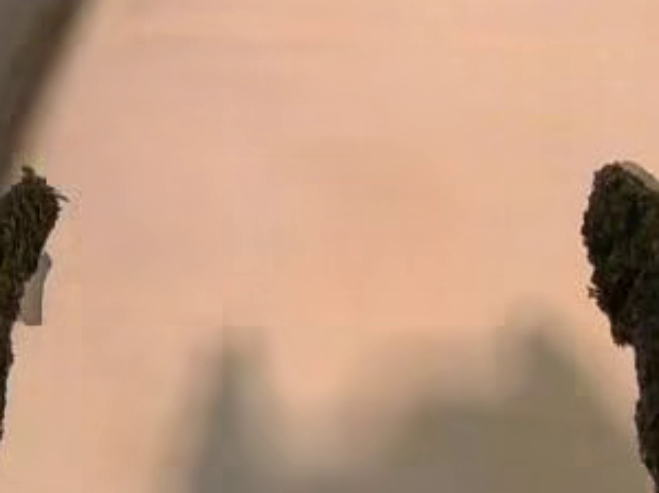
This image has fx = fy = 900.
How far off is point (230, 9) from whoever took this picture? Answer in meters. -> 0.274
How far off is point (261, 386) from whoever took this picture? Answer in meters. -> 0.220
How far off is point (124, 452) from whoever took this picture? Answer in meters. -> 0.222
How far off is point (329, 93) from whoever took this picture? Answer in meters. -> 0.251
How far off is point (106, 47) from whoever took this picture? Answer in meters. -> 0.276
